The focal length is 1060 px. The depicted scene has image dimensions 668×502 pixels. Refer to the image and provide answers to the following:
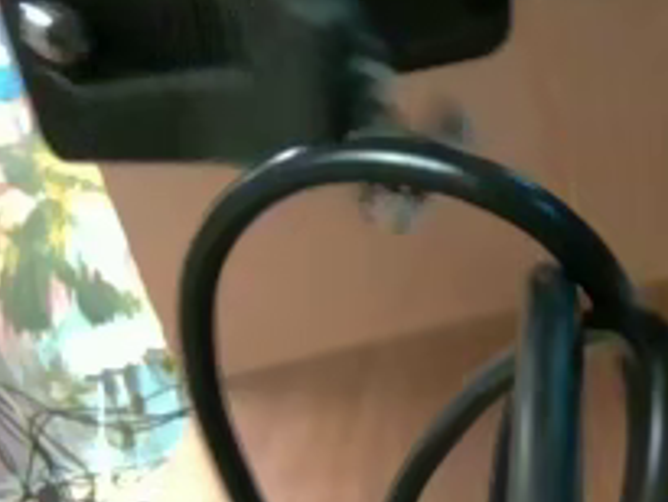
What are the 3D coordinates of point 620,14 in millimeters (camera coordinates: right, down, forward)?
(255, -211, 932)

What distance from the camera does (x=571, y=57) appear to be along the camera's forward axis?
0.946 metres

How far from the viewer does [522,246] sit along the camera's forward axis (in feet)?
3.304

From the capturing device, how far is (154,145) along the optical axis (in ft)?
0.439

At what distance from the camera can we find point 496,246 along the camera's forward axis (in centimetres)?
101.0

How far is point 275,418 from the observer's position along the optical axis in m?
0.947

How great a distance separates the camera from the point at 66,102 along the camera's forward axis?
136 millimetres

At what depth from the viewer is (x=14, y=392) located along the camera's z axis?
113.91 inches

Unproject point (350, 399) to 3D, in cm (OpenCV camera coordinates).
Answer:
(1.7, 13.0, 94.0)

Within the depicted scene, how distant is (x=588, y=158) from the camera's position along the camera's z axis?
97.6 cm

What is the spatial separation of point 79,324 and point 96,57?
281.7cm

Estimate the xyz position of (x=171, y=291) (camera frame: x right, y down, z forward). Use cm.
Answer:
(-14.7, 4.1, 105.3)

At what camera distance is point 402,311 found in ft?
3.410
